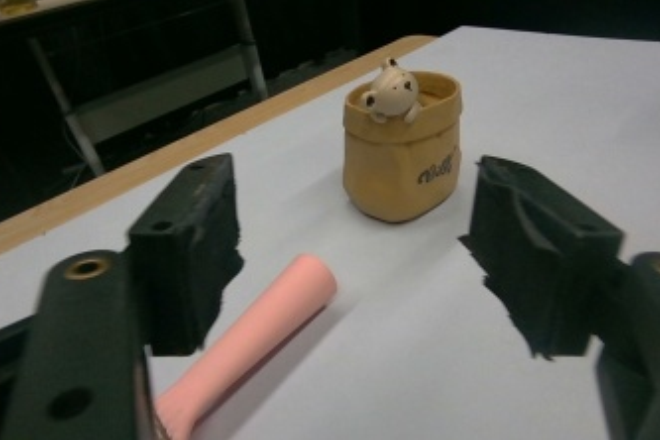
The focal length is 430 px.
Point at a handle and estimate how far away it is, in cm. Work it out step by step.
Pixel: (248, 335)
Edge pixels: (228, 332), (260, 364)
Size in the image = sqrt((260 - 228)^2 + (364 - 332)^2) = 45 px
Real size: about 2.2 cm
Distance = focal length * real size / size in the image = 430 * 2.2 / 45 = 21.0 cm
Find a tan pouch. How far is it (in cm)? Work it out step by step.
Pixel: (403, 149)
Edge pixels: (346, 138), (459, 143)
Size in the image = sqrt((459 - 346)^2 + (143 - 138)^2) = 113 px
Real size: about 7.4 cm
Distance = focal length * real size / size in the image = 430 * 7.4 / 113 = 28.2 cm
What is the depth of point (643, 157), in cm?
31.2
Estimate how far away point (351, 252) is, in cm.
27.4
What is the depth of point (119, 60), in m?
1.566
